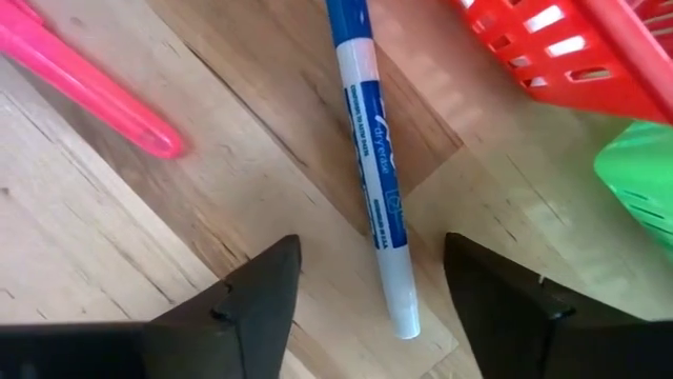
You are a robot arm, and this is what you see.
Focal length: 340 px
lateral correction for the pink marker at (28, 43) = left
the pink marker at (28, 43) range from camera (meters) = 0.090
wrist frame vert delta from the gripper's centerline to the pink marker at (28, 43) (meters; positive means up) = +0.060
left-right and up-down from the tool axis to the blue marker at (361, 67) (meters; use signs: + is right and up) = [-0.006, +0.054]
